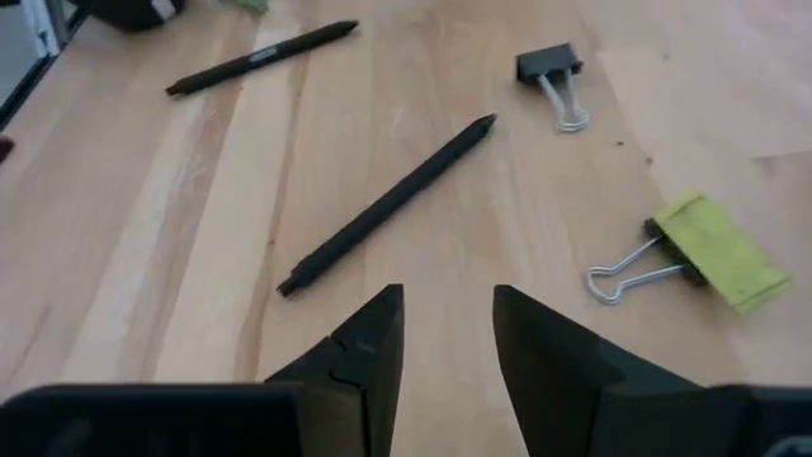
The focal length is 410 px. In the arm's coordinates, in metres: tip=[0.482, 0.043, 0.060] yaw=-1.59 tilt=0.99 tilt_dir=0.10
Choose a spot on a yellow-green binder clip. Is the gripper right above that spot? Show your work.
Yellow-green binder clip: at (692, 230)
Where the gripper would land: (463, 372)
Error right in the image ≈ 0.094 m
Error up in the image ≈ 0.046 m
Image right, in the arm's axes = (cos(yaw), sin(yaw)) = (cos(-1.59), sin(-1.59)) = (-0.019, -1.000)
Image up, in the arm's axes = (-sin(yaw), cos(yaw)) = (1.000, -0.019)
Move = error right * image right + error up * image up = 0.094 * (-0.019, -1.000) + 0.046 * (1.000, -0.019) = (0.044, -0.095) m
Goal = tip + move = (0.482, 0.043) + (0.044, -0.095) = (0.526, -0.052) m
Length of the move = sqrt(0.044^2 + (-0.095)^2) = 0.105 m
Lined up (within 0.02 m)? 0.105 >= 0.02, so no
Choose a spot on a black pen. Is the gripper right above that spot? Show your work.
Black pen: at (331, 32)
Where the gripper would land: (463, 372)
Error right in the image ≈ -0.075 m
Error up in the image ≈ 0.241 m
Image right, in the arm's axes = (cos(yaw), sin(yaw)) = (cos(-1.59), sin(-1.59)) = (-0.019, -1.000)
Image up, in the arm's axes = (-sin(yaw), cos(yaw)) = (1.000, -0.019)
Move = error right * image right + error up * image up = -0.075 * (-0.019, -1.000) + 0.241 * (1.000, -0.019) = (0.242, 0.070) m
Goal = tip + move = (0.482, 0.043) + (0.242, 0.070) = (0.724, 0.113) m
Length of the move = sqrt(0.242^2 + 0.070^2) = 0.252 m
Lined up (within 0.02 m)? 0.252 >= 0.02, so no
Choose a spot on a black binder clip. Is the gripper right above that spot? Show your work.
Black binder clip: at (548, 67)
Where the gripper would land: (463, 372)
Error right in the image ≈ 0.062 m
Error up in the image ≈ 0.161 m
Image right, in the arm's axes = (cos(yaw), sin(yaw)) = (cos(-1.59), sin(-1.59)) = (-0.019, -1.000)
Image up, in the arm's axes = (-sin(yaw), cos(yaw)) = (1.000, -0.019)
Move = error right * image right + error up * image up = 0.062 * (-0.019, -1.000) + 0.161 * (1.000, -0.019) = (0.160, -0.065) m
Goal = tip + move = (0.482, 0.043) + (0.160, -0.065) = (0.642, -0.022) m
Length of the move = sqrt(0.160^2 + (-0.065)^2) = 0.173 m
Lined up (within 0.02 m)? 0.173 >= 0.02, so no
